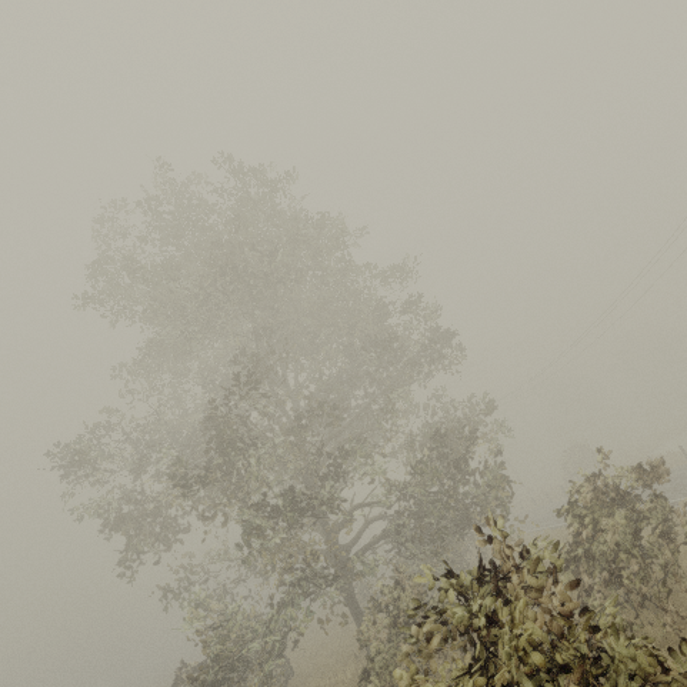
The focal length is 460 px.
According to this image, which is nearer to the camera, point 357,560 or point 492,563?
point 492,563

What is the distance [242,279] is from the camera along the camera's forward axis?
1593cm

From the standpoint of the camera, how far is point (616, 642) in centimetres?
368

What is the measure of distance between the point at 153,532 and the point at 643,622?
15.2 metres

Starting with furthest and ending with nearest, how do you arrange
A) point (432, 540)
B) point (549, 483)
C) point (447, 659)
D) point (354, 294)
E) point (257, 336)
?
point (549, 483) → point (354, 294) → point (257, 336) → point (432, 540) → point (447, 659)

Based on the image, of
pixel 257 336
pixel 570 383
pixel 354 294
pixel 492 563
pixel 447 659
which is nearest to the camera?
pixel 492 563

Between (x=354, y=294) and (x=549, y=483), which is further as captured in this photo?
(x=549, y=483)

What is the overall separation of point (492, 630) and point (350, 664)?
14516 mm

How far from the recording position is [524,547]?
5.05 meters

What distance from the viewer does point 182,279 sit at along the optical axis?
1583 cm

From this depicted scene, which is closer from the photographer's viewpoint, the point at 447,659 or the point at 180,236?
the point at 447,659

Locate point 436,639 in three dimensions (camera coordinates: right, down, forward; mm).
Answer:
(830, 2592, 4134)

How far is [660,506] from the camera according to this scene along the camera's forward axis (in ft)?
29.7

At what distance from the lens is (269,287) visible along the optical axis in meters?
16.6

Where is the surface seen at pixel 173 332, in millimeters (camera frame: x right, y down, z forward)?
(-6632, -525, 18585)

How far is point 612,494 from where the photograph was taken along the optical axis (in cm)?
921
